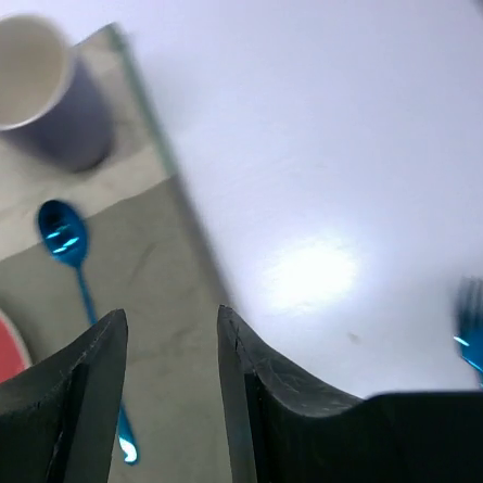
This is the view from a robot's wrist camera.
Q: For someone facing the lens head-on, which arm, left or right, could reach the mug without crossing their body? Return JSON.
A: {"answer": "right"}
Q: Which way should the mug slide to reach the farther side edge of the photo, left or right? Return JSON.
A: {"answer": "right"}
